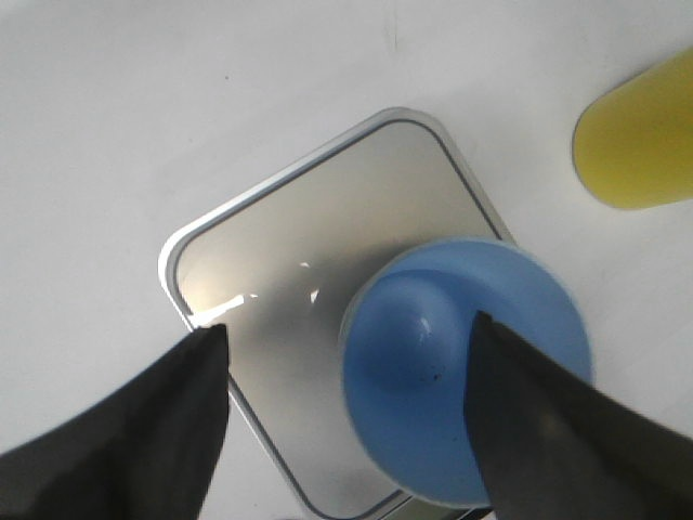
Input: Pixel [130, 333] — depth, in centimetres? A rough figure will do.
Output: Roughly 25 centimetres.
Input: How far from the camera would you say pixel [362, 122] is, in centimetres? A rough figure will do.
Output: The camera is 24 centimetres from pixel [362, 122].
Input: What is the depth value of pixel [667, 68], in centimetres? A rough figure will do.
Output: About 21 centimetres.
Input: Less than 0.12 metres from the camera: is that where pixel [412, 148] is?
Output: No.
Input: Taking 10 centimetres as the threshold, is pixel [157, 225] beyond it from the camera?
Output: Yes.
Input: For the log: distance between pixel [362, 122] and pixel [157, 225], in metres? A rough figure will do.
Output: It's about 0.11 metres.
